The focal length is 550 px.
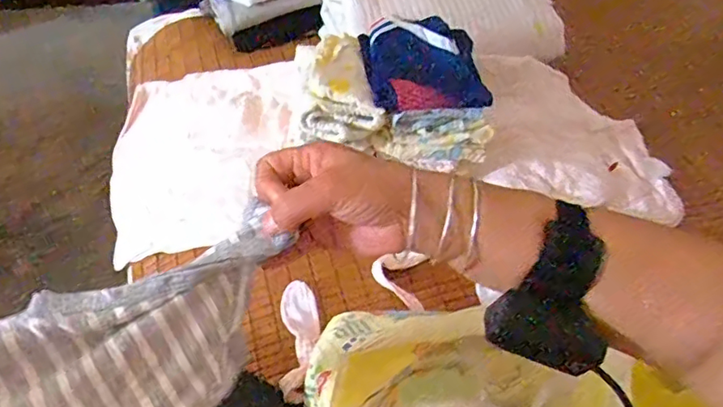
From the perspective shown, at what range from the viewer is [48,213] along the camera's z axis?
1.564 m

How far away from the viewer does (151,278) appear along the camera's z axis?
0.353 metres

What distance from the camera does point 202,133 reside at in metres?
0.926

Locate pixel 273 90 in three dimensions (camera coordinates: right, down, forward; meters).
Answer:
(-0.161, -0.207, 0.991)

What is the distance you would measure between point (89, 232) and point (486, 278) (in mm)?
1518

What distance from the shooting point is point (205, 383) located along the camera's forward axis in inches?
14.22

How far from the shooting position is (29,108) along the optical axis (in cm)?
151.5

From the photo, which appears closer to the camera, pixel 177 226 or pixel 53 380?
pixel 53 380

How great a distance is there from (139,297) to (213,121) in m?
0.639

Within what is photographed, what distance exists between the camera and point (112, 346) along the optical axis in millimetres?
342

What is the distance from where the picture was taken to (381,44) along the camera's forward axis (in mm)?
823

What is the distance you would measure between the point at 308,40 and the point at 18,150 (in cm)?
96.2

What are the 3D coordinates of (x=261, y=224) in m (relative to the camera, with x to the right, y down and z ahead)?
(-0.069, 0.014, 0.375)

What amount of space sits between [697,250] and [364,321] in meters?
0.312

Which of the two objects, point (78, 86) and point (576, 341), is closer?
point (576, 341)

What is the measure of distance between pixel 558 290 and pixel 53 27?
1.666 metres

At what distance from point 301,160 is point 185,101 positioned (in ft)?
2.280

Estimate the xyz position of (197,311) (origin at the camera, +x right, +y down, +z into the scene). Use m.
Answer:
(-0.107, 0.070, 0.362)

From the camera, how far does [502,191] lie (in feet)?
1.275

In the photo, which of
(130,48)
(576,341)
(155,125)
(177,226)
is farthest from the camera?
(130,48)

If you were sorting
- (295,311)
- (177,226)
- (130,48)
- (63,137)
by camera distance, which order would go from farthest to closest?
(63,137), (130,48), (177,226), (295,311)

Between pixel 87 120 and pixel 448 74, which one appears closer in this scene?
pixel 448 74

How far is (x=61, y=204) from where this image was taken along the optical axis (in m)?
1.579
